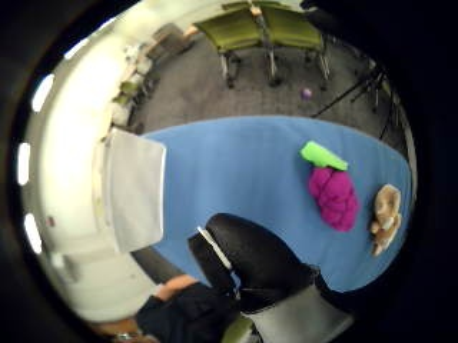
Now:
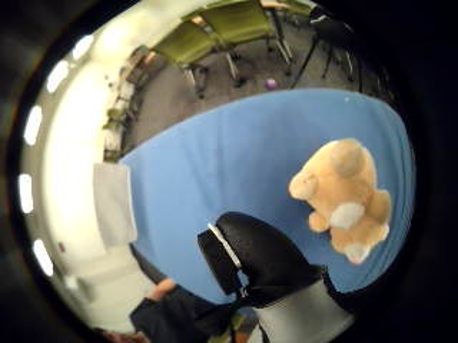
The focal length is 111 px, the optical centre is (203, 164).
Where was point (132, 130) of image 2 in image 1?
[142, 107]
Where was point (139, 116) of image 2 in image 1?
[153, 94]
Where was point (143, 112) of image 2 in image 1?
[158, 90]
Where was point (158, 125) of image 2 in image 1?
[175, 106]
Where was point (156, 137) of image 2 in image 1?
[232, 122]
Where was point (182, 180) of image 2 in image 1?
[280, 188]
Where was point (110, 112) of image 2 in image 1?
[123, 85]
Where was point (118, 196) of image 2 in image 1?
[145, 188]
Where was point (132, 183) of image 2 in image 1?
[166, 172]
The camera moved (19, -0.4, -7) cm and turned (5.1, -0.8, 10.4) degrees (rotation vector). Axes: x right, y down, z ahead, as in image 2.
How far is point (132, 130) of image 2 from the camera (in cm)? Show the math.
Same point in image 1: (142, 107)
Lens distortion: too large to triangulate
Depth by eye ≈ 222.8 cm
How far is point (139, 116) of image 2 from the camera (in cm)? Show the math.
Same point in image 1: (153, 94)
Lens distortion: too large to triangulate
Depth by eye ≈ 209.7 cm
